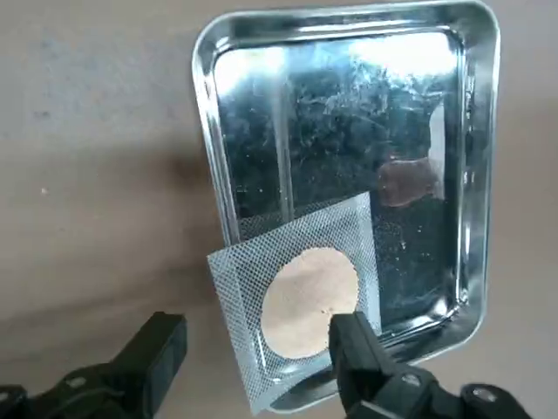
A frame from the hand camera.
Say how far the tray at (214, 166) is from the point at (258, 151). Measure in mm. Number only.

30

Report the point-to-point distance between the point at (45, 322) and the point at (265, 142). Measure in mm. Number only.

170

What's the camera's distance to the point at (45, 322)? Measure in mm. Number only.

198

How far from the camera would you say the tray at (214, 166) is? Measure in mm. Number only.

199

What's the range from the camera to the point at (68, 202)? Measure in mm. Number only.

187

camera to the point at (32, 292) distance pls
Measure in mm. Number only.

192

The point at (268, 331): more than 500 mm from the lens or not? (yes/no)

No.

